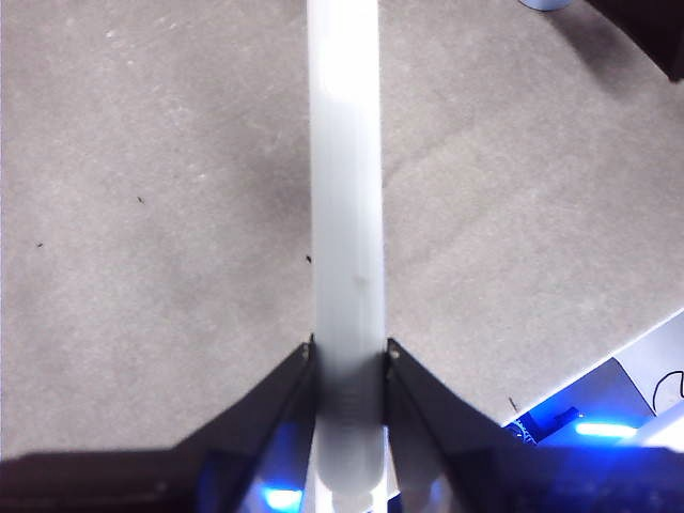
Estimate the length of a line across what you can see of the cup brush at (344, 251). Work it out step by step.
Physical span ≈ 1.7 cm
Endpoints: (312, 252), (382, 250)
Span in pixels = √((382 - 312)² + (252 - 250)²) = 70 px
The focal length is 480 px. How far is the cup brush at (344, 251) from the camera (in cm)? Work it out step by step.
Depth = focal length × physical span / span in pixels = 480 × 1.7 / 70 = 11.7 cm
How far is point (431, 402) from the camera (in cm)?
9.4
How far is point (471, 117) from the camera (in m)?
0.345
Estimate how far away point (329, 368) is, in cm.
11.5
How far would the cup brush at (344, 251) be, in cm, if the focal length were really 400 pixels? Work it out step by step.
Depth = focal length × physical span / span in pixels = 400 × 1.7 / 70 = 9.7 cm
